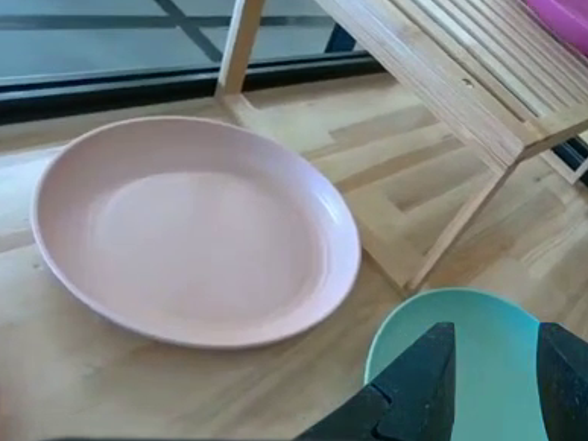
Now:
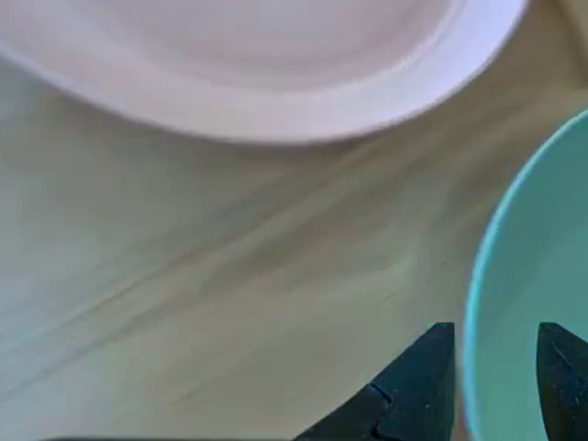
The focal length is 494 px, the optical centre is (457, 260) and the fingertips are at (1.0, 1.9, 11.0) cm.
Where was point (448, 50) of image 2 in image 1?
[325, 294]
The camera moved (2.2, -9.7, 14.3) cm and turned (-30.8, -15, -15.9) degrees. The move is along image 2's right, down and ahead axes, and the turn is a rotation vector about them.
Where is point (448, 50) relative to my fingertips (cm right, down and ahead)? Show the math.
In image 1: (325, 294)
Lens distortion: small
Without the rotation = (325, 294) rotated by (30.8, 15, 15.9) degrees = (486, -9)
Shift in y = -9 − 50 = -59 px
Pixels from centre = -9 − 260 = -269 px
Depth = (focal length × move down − pixels from centre × move ahead) / shift = (494 × (-9.7) − (-269) × 14.3) / (-59) = (-4791.8 − (-3846.7)) / (-59) = -945.1 / (-59) = 16.0 cm
Right of the camera = (x − centre x) × depth / focal length = (448 − 457) × 16.0 / 494 = -0.3 cm
Down from the camera = (y − centre y) × depth / focal length = (50 − 260) × 16.0 / 494 = -6.8 cm
From the fingertips = (right, down, depth) − fingertips = (-0.3, -6.8, 16.0) − (1.0, 1.9, 11.0) = (-1.3, -8.7, 5.0) cm
Is that point where the fingertips would close? no
